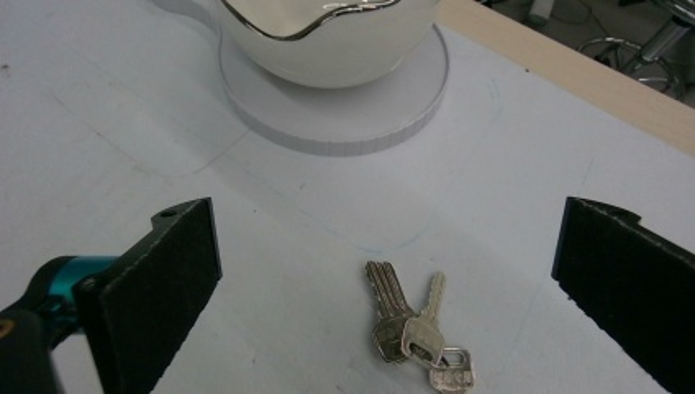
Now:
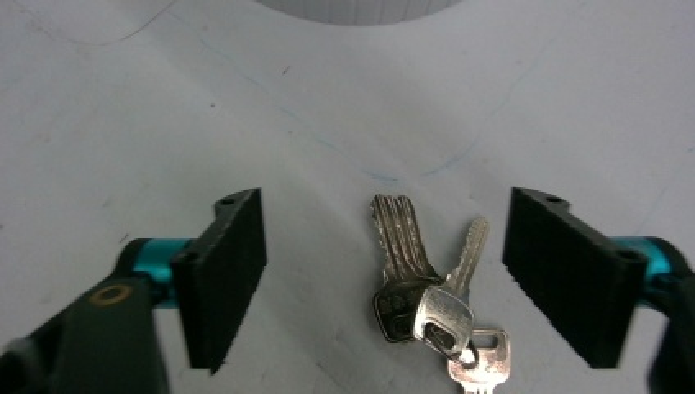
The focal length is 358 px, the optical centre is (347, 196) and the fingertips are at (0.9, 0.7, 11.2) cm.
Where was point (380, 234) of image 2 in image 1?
[373, 287]
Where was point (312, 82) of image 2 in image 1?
[319, 193]
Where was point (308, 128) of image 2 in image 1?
[319, 222]
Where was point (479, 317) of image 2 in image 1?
[447, 341]
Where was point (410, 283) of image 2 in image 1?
[397, 318]
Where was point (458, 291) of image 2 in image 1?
[429, 321]
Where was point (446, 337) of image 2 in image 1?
[426, 354]
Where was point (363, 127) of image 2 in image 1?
[355, 219]
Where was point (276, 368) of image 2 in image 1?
[307, 392]
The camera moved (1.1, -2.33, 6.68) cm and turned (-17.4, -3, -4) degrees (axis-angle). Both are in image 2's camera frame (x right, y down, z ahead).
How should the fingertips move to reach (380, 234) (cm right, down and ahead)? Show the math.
In image 1: (373, 287)
Lens distortion: small
Corrected for the turn = (373, 287) rotated by (17.4, 3, 4) degrees = (388, 179)
Shift in y = 179 − 234 = -55 px
Pixels from centre = 179 − 196 = -17 px
Depth = (focal length × move down − pixels from centre × move ahead) ÷ shift = (358 × (-2.33) − (-17) × 6.68) ÷ (-55) = (-834.14 − (-113.56)) ÷ (-55) = -720.58 ÷ (-55) = 13.1 cm
Right of the camera = (x − centre x) × depth ÷ focal length = (380 − 347) × 13.1 ÷ 358 = 1.2 cm
Down from the camera = (y − centre y) × depth ÷ focal length = (234 − 196) × 13.1 ÷ 358 = 1.4 cm
From the fingertips = (right, down, depth) − fingertips = (1.2, 1.4, 13.1) − (0.9, 0.7, 11.2) = (0.3, 0.7, 1.9) cm
Would the fingertips close on that exact spot? no
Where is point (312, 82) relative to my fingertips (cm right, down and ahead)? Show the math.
In image 1: (319, 193)
Lens distortion: small
Corrected for the turn = (319, 193) rotated by (17.4, 3, 4) degrees = (341, 79)
Shift in x = 341 − 312 = 29 px
Pixels from centre = 341 − 347 = -6 px
Depth = (focal length × move right − pixels from centre × move ahead) ÷ shift = (358 × 1.1 − (-6) × 6.68) ÷ 29 = (393.8 − (-40.08)) ÷ 29 = 433.88 ÷ 29 = 15.0 cm
Right of the camera = (x − centre x) × depth ÷ focal length = (312 − 347) × 15.0 ÷ 358 = -1.5 cm
Down from the camera = (y − centre y) × depth ÷ focal length = (82 − 196) × 15.0 ÷ 358 = -4.8 cm
From the fingertips = (right, down, depth) − fingertips = (-1.5, -4.8, 15.0) − (0.9, 0.7, 11.2) = (-2.4, -5.5, 3.8) cm
Would the fingertips close on that exact spot? no
